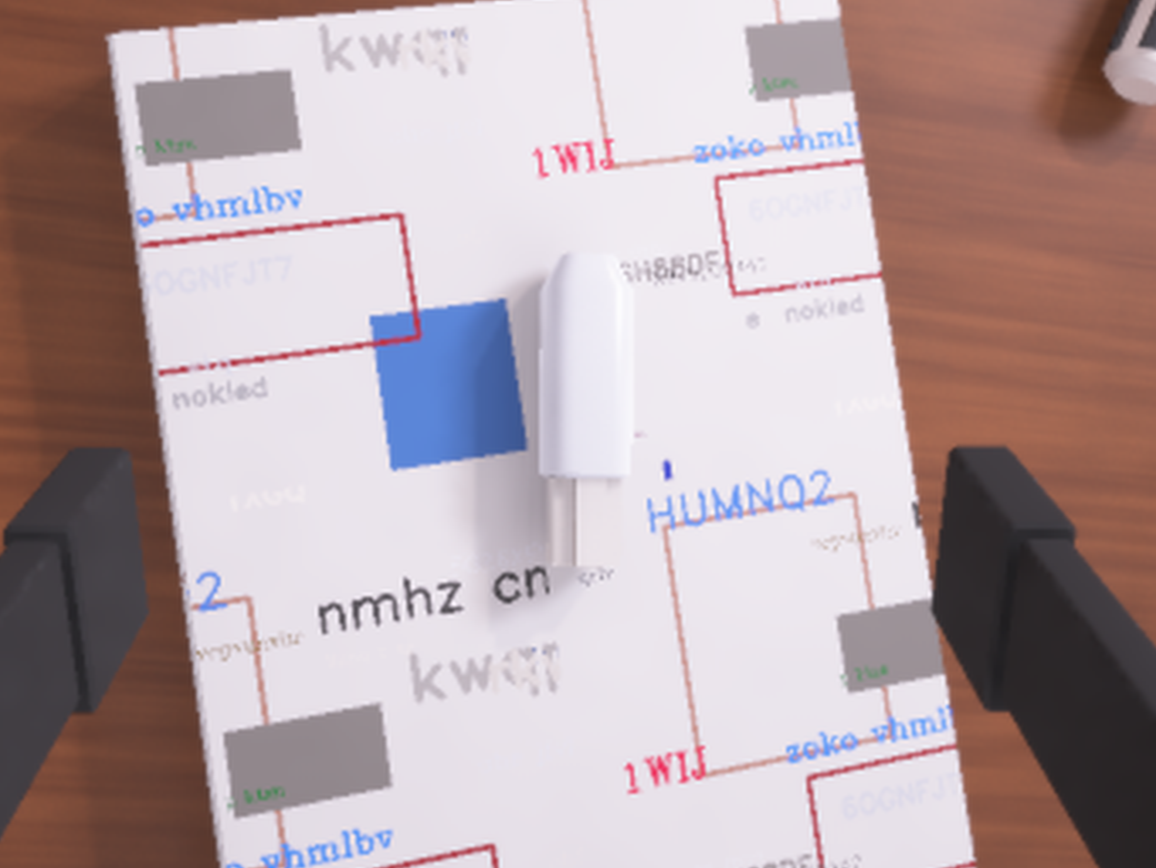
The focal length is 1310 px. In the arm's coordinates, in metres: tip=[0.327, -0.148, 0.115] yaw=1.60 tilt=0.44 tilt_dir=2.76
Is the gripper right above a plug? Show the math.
Plug: pixel (584, 408)
Going straight down, the gripper lands at: (448, 498)
Gap right in the image ≈ 0.020 m
Gap up in the image ≈ 0.015 m
Image right, in the arm's axes = (cos(yaw), sin(yaw)) = (cos(1.60), sin(1.60)) = (-0.029, 1.000)
Image up, in the arm's axes = (-sin(yaw), cos(yaw)) = (-1.000, -0.029)
Move = gap right × image right + gap up × image up = 0.020 × (-0.029, 1.000) + 0.015 × (-1.000, -0.029) = (-0.016, 0.020) m
Goal = tip + move = (0.327, -0.148) + (-0.016, 0.020) = (0.311, -0.128) m
Distance to move = √((-0.016)² + 0.020²) = 0.026 m
Lined up (within 0.02 m)? 0.026 ≥ 0.02, so no
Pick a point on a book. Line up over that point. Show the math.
Book: pixel (411, 486)
Going straight down, the gripper lands at: (448, 498)
Gap right in the image ≈ -0.007 m
Gap up in the image ≈ 0.002 m
Image right, in the arm's axes = (cos(yaw), sin(yaw)) = (cos(1.60), sin(1.60)) = (-0.029, 1.000)
Image up, in the arm's axes = (-sin(yaw), cos(yaw)) = (-1.000, -0.029)
Move = gap right × image right + gap up × image up = -0.007 × (-0.029, 1.000) + 0.002 × (-1.000, -0.029) = (-0.002, -0.007) m
Goal = tip + move = (0.327, -0.148) + (-0.002, -0.007) = (0.325, -0.155) m
Distance to move = √((-0.002)² + (-0.007)²) = 0.007 m
Lined up before the move (within 0.02 m)? 0.007 < 0.02, so yes
